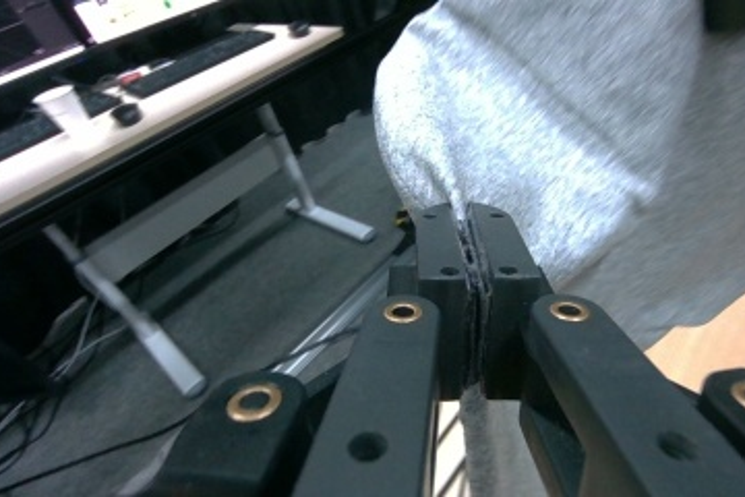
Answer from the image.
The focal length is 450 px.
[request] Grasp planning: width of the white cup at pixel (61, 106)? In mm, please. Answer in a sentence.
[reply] The real-world width of the white cup at pixel (61, 106) is close to 70 millimetres.
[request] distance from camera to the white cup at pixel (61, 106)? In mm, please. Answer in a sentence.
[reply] The white cup at pixel (61, 106) is at a depth of 952 millimetres.
